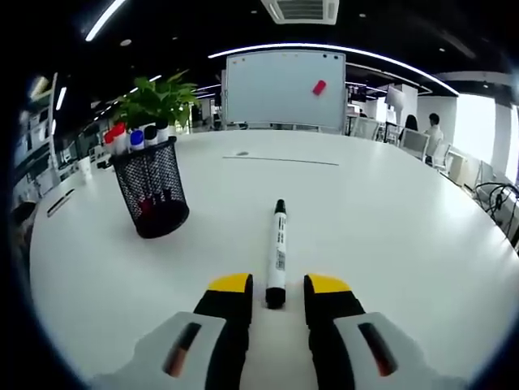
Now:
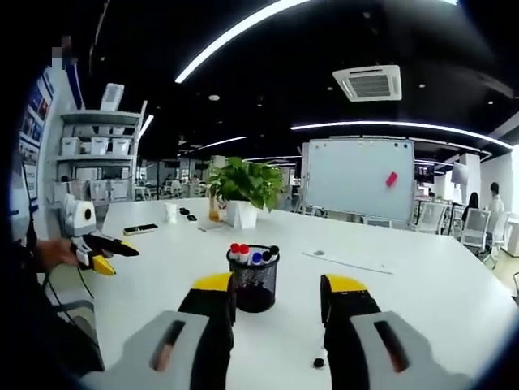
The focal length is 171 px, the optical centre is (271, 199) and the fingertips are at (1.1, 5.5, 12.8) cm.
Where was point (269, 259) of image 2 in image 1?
[155, 137]
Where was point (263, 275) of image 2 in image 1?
[160, 172]
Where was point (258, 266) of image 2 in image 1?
[142, 151]
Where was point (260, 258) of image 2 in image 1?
[142, 138]
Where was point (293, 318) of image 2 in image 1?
[218, 228]
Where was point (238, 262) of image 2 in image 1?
[116, 156]
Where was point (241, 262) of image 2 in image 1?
[119, 153]
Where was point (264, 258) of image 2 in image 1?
[147, 136]
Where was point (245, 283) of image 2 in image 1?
[142, 195]
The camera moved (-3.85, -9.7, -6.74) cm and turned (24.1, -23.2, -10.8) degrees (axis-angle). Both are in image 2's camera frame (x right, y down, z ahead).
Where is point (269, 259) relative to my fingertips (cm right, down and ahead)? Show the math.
Same point in image 1: (155, 137)
Lens distortion: too large to triangulate
Depth by eye ≈ 24.4 cm
Right of the camera ≈ -0.3 cm
Down from the camera ≈ 9.0 cm
Offset = (right, down, depth) - fingertips = (-0.3, 9.0, 24.4) - (1.1, 5.5, 12.8) = (-1.4, 3.5, 11.6) cm
Between the fingers? no
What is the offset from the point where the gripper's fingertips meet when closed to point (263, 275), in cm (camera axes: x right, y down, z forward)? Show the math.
Same point in image 1: (160, 172)
Lens distortion: too large to triangulate
Depth by eye ≈ 24.1 cm
Right of the camera ≈ -1.3 cm
Down from the camera ≈ 11.5 cm
Offset = (right, down, depth) - fingertips = (-1.3, 11.5, 24.1) - (1.1, 5.5, 12.8) = (-2.4, 6.0, 11.3) cm
Between the fingers? no
